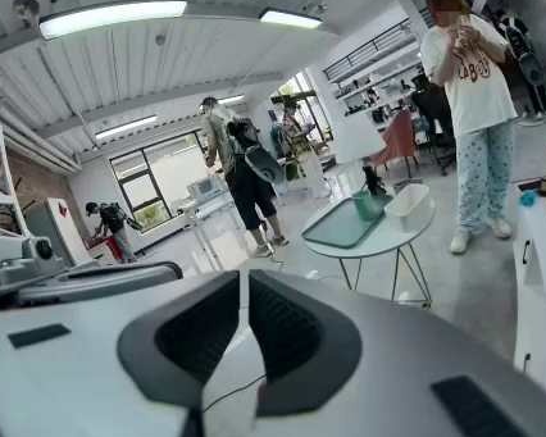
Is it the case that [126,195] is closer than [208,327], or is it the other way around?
[208,327]

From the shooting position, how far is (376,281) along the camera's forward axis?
4.264 ft

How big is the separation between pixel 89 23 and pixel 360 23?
436.0cm

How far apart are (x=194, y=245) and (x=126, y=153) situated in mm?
2784

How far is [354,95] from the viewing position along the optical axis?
3363 millimetres

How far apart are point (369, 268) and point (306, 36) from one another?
391.9 cm

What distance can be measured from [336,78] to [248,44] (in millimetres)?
2052

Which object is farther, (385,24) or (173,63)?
(385,24)

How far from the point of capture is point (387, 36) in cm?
277.4

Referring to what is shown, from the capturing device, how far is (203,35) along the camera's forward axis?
1.72 m

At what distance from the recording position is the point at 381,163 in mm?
2439

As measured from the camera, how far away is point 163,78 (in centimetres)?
228.0

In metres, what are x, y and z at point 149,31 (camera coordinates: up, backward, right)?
(2.045, -1.229, -1.337)

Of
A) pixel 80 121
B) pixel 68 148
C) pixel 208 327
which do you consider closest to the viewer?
pixel 208 327

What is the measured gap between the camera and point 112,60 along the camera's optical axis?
133.3cm

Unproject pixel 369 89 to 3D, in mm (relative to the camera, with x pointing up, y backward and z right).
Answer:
(2331, -3031, 1947)

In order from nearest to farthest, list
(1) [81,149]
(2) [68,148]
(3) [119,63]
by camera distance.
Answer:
(3) [119,63] → (2) [68,148] → (1) [81,149]

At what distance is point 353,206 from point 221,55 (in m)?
3.25

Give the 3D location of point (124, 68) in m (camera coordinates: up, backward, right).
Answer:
(1.920, -1.586, -1.936)

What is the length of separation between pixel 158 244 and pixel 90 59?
12.896 ft

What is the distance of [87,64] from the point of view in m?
1.14

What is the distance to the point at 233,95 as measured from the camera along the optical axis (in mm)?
3593

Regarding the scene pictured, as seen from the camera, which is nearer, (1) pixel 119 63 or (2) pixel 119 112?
(1) pixel 119 63
